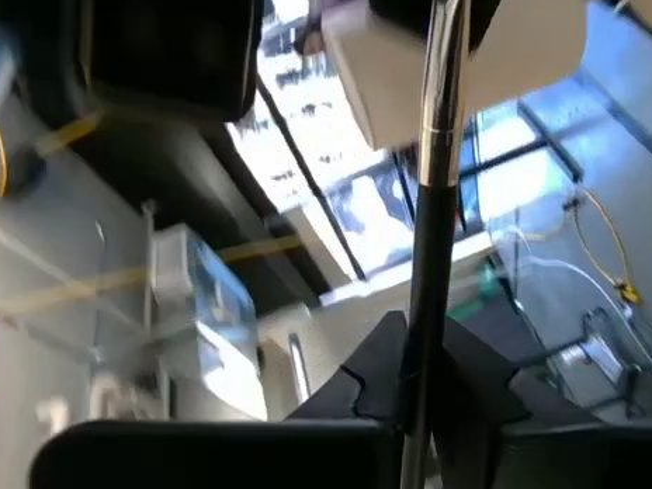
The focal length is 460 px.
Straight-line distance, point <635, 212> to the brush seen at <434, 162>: 2.63 meters.
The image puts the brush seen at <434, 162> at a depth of 0.08 meters.
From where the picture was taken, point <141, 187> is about 3.77 meters away.
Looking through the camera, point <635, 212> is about 2.18 meters away.
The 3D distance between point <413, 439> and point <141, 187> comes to 4.00 meters.
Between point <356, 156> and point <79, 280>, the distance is 2.40 meters.
